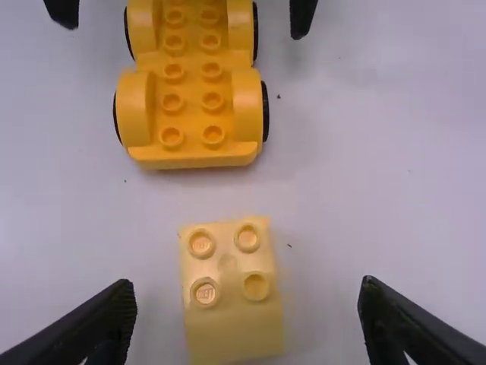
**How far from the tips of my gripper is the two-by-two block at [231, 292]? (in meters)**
0.005

